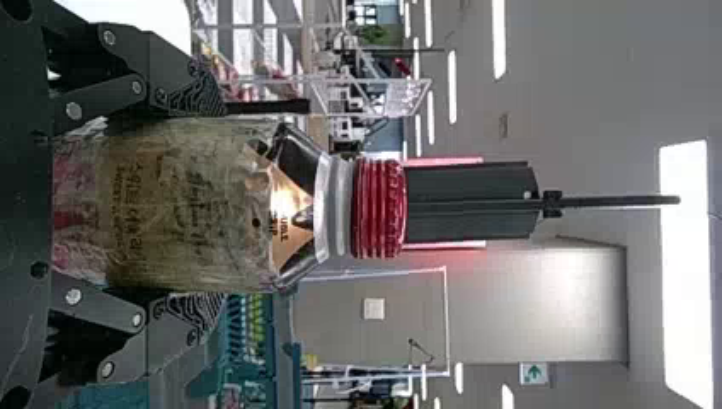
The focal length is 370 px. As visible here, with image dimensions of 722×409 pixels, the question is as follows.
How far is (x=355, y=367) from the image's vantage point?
89.41 inches

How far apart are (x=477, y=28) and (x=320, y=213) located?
5699 mm

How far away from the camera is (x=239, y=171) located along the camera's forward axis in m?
0.125

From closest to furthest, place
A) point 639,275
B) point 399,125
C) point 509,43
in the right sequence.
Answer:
point 639,275, point 509,43, point 399,125

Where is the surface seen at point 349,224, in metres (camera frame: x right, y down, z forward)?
(-0.004, 0.008, 0.141)

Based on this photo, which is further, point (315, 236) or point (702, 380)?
point (702, 380)

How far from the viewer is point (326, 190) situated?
136 millimetres

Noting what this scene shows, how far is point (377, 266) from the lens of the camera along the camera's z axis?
2.296 m

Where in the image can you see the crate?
(256, 362)

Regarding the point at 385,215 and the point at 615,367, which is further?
the point at 615,367

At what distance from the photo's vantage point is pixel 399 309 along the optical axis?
7.518ft

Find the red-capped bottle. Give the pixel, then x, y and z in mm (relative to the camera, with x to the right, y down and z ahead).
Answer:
[183,208], at (-60, 2, 124)

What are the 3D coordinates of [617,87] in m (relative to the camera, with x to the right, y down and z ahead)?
(1.697, -0.764, 2.420)

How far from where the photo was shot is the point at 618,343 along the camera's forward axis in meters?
2.238

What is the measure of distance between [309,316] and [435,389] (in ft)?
12.996

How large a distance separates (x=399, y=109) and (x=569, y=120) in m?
1.599

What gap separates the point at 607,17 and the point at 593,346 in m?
2.225

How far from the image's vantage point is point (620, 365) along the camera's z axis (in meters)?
2.284

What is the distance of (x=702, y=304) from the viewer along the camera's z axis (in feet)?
5.525
